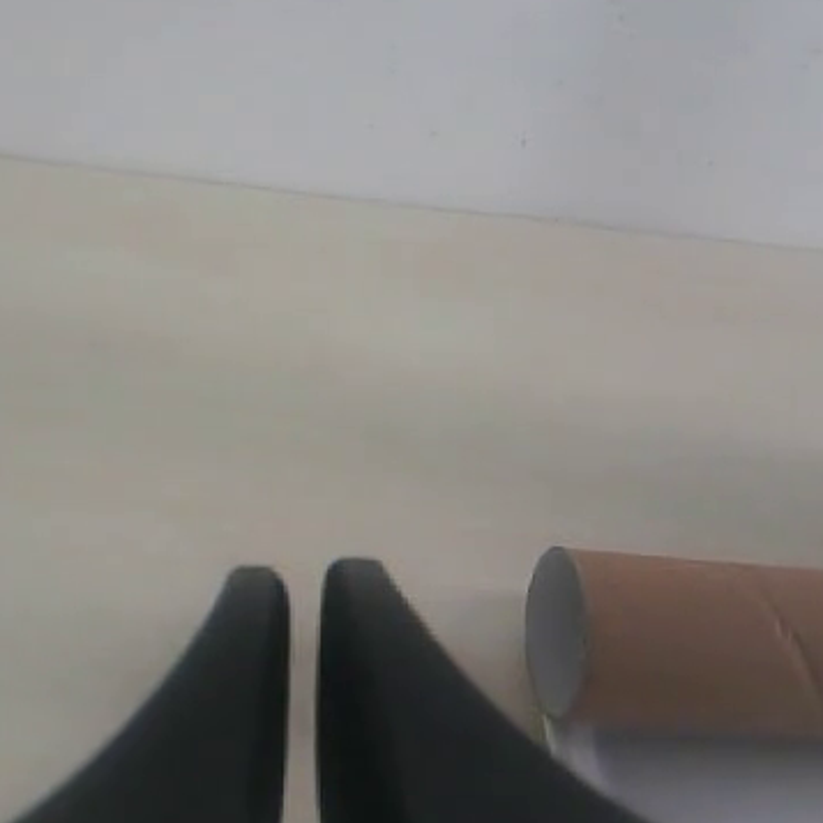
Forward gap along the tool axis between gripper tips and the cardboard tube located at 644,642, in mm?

Approximately 176 millimeters

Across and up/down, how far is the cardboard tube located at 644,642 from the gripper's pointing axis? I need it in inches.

Right 3.7 inches, down 4.2 inches

